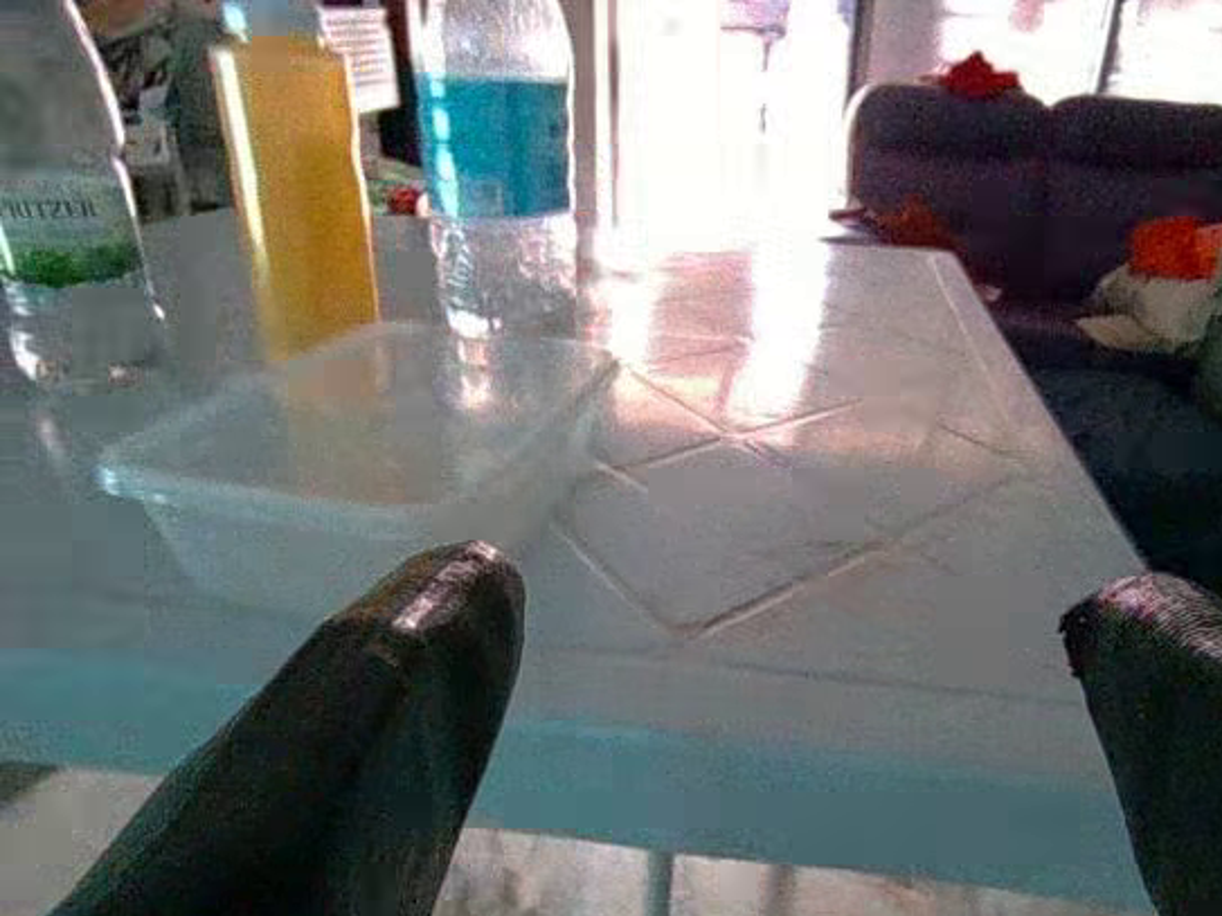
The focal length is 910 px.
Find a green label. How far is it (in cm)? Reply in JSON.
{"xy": [68, 226], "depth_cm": 38.5}
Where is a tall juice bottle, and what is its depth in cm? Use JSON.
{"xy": [282, 88], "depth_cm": 36.7}
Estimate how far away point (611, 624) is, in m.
0.259
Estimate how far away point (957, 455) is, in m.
0.391
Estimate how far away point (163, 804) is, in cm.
6.0
